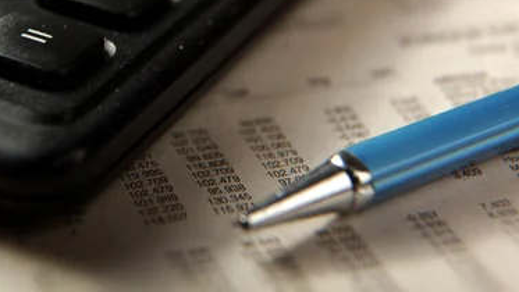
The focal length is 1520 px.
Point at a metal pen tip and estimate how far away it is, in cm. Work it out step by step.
Location: (305, 198)
Endpoints: (238, 223), (354, 180)
Size in pixels = sqrt((354 - 238)^2 + (223 - 180)^2) = 124 px
Actual size ≈ 1.1 cm
Depth = focal length * actual size / size in pixels = 1520 * 1.1 / 124 = 13.5 cm
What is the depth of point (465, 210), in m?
0.142
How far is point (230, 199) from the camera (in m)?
0.142
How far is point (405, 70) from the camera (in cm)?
16.3
